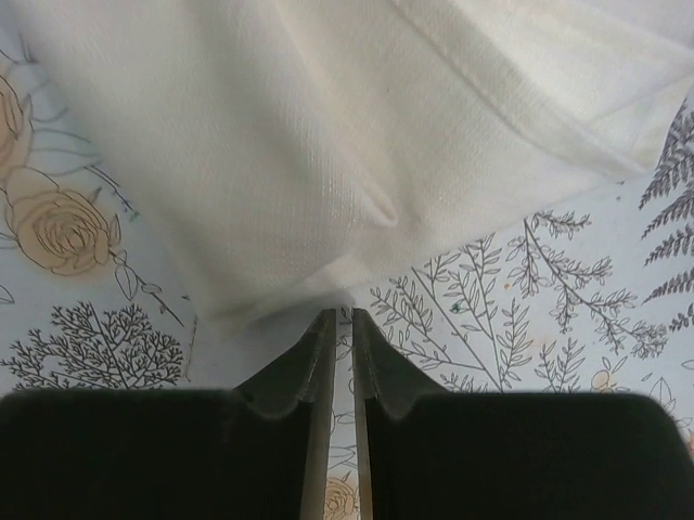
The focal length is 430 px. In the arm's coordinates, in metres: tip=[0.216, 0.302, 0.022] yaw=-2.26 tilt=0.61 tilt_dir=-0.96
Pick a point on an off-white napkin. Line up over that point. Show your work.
Off-white napkin: pixel (307, 146)
Where the gripper would land: (343, 319)
Error right in the image ≈ -0.014 m
Error up in the image ≈ 0.058 m
Image right, in the arm's axes = (cos(yaw), sin(yaw)) = (cos(-2.26), sin(-2.26)) = (-0.636, -0.772)
Image up, in the arm's axes = (-sin(yaw), cos(yaw)) = (0.772, -0.636)
Move = error right × image right + error up × image up = -0.014 × (-0.636, -0.772) + 0.058 × (0.772, -0.636) = (0.054, -0.026) m
New position = tip + move = (0.216, 0.302) + (0.054, -0.026) = (0.270, 0.276) m
Distance to move = √(0.054² + (-0.026)²) = 0.060 m
Already lined up (within 0.02 m)? 0.060 ≥ 0.02, so no
